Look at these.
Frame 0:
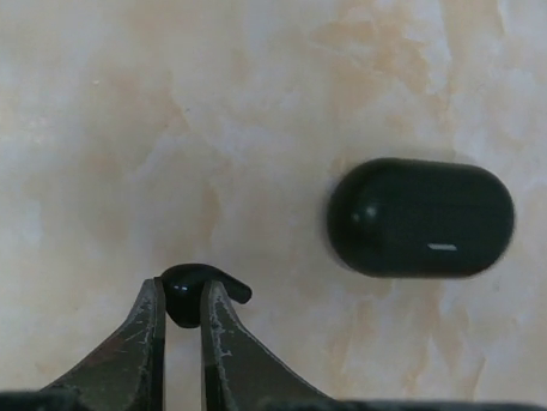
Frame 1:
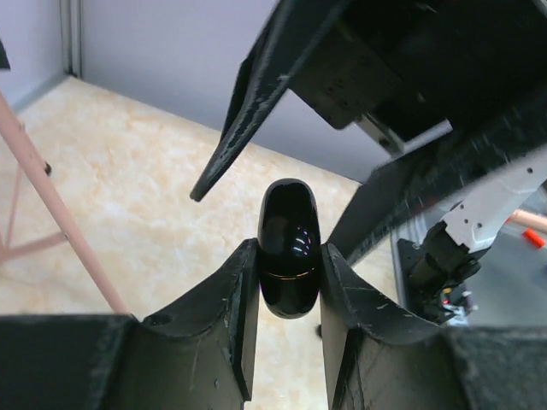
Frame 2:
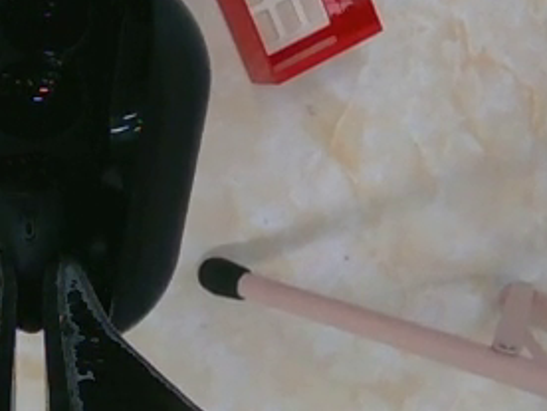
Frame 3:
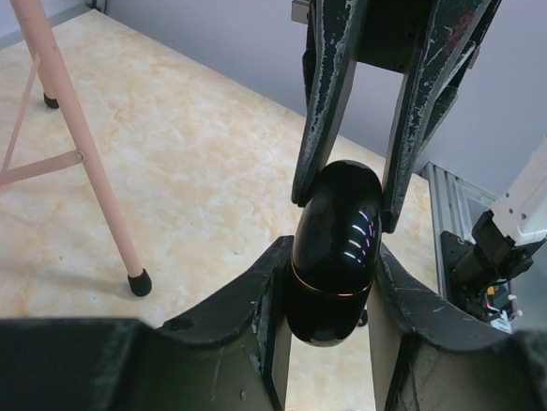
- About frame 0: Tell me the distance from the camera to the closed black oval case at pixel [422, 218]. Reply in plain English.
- The closed black oval case at pixel [422, 218] sits about 6.7 inches away.
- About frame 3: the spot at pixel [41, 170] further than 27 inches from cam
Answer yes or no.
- no
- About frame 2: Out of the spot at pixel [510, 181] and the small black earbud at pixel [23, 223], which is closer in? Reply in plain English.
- That would be the small black earbud at pixel [23, 223].
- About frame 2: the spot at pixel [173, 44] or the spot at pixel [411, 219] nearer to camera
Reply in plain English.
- The spot at pixel [173, 44] is closer.
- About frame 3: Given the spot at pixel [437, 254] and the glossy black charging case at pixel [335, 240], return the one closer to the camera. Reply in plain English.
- It's the glossy black charging case at pixel [335, 240].
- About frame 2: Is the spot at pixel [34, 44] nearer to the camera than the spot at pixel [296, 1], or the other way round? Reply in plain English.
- Should be the spot at pixel [34, 44].
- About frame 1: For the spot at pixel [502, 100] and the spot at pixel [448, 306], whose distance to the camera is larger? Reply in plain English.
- The spot at pixel [448, 306] is deeper.
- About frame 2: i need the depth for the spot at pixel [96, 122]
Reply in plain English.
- Close to 5.4 inches.
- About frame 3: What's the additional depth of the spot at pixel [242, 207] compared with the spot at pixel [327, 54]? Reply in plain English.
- 17.7 inches, approximately.
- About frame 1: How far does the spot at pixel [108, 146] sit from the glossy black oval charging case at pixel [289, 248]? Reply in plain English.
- I get 24.2 inches.
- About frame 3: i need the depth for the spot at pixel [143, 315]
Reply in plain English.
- Looks like 16.4 inches.
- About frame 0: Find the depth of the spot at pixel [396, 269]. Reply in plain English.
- About 6.9 inches from the camera.
